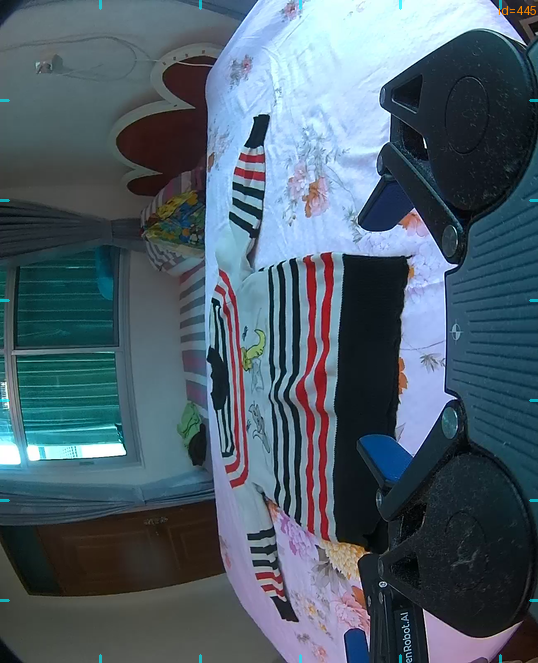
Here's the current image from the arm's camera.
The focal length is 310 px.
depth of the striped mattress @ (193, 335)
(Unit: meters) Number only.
1.84
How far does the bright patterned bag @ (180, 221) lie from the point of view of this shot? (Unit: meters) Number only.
1.49
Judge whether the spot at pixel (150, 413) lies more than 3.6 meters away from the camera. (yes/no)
no
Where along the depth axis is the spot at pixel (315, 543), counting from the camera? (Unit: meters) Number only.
0.41
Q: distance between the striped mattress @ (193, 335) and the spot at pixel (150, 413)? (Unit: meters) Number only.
0.68
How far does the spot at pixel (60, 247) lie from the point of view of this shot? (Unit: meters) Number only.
1.61
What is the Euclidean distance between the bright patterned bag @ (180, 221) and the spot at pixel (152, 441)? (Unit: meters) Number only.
1.49
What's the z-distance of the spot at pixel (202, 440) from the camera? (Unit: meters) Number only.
1.70
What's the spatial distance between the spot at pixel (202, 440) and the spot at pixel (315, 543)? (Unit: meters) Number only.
1.44
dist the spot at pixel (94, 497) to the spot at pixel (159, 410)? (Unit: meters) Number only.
0.82
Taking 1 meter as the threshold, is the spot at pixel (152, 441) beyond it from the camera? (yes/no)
yes
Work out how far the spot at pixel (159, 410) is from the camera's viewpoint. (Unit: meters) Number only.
1.98
